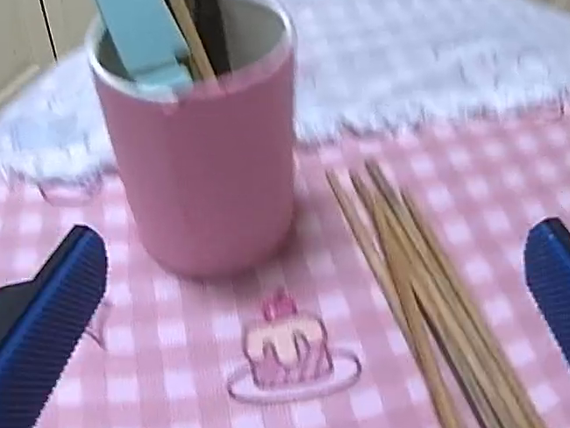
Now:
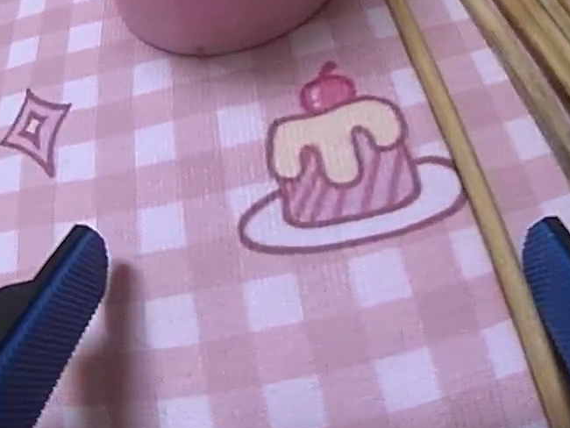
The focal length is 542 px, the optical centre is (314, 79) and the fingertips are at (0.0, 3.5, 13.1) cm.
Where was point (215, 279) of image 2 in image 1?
[214, 417]
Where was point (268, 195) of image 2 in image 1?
[245, 369]
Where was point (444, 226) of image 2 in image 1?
[347, 391]
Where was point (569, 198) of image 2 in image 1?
[419, 378]
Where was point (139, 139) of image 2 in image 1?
[162, 329]
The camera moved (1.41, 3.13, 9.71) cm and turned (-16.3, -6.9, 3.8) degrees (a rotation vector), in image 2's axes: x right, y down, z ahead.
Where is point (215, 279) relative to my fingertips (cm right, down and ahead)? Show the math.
Same point in image 1: (214, 417)
Lens distortion: too large to triangulate
Depth ~ 11.7 cm
Right of the camera ~ -2.3 cm
Down from the camera ~ 4.6 cm
From the fingertips = (right, down, depth) - fingertips = (-2.3, 4.6, 11.7) - (0.0, 3.5, 13.1) = (-2.3, 1.1, -1.4) cm
Would the fingertips close on that exact spot? maybe
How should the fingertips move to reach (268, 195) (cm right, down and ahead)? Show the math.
Same point in image 1: (245, 369)
Lens distortion: too large to triangulate
Depth ~ 12.9 cm
Right of the camera = (x - centre x) * depth / focal length = (268 - 314) * 12.9 / 542 = -1.1 cm
Down from the camera = (y - centre y) * depth / focal length = (195 - 79) * 12.9 / 542 = 2.8 cm
From the fingertips = (right, down, depth) - fingertips = (-1.1, 2.8, 12.9) - (0.0, 3.5, 13.1) = (-1.1, -0.7, -0.2) cm
Would the fingertips close on that exact spot? yes
